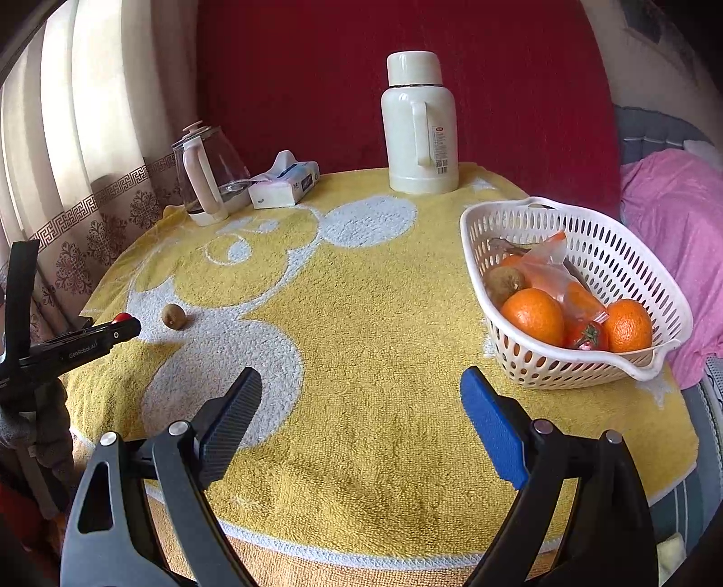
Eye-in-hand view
Input: Find the distance between the plastic bag and the camera. Give it in cm. If something is missing from the image, reply missing.
Output: 14 cm
